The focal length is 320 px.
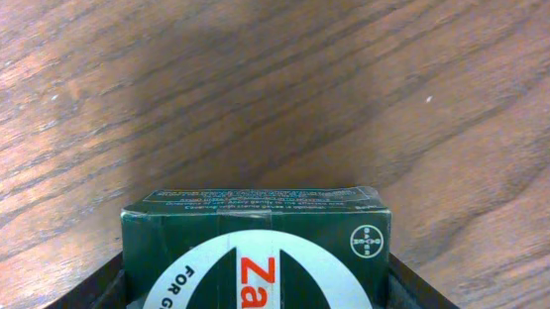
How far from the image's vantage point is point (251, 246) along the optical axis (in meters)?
0.073

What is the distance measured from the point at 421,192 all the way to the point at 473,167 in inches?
0.67

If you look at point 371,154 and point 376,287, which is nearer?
point 376,287

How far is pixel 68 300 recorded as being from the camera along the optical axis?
0.058m

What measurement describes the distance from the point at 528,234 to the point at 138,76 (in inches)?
5.03

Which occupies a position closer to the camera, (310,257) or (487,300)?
(310,257)

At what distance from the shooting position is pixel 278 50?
9.5cm

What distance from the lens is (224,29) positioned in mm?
94

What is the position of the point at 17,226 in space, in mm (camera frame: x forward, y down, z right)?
(96, 23, -81)

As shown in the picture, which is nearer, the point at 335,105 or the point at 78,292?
the point at 78,292

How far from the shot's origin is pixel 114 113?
3.71 inches

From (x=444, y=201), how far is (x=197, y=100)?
8.1cm

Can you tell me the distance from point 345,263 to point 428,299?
0.017 m

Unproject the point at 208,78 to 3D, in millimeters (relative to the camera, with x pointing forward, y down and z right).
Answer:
(94, -23, -20)

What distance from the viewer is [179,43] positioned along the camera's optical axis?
0.306 feet

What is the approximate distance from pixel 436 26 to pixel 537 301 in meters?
0.090

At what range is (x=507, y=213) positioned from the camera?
101 mm

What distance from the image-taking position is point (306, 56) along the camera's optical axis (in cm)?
9.5

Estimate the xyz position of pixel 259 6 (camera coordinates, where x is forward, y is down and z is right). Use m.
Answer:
(0.093, -0.043, -0.005)

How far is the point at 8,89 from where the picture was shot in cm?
9.3
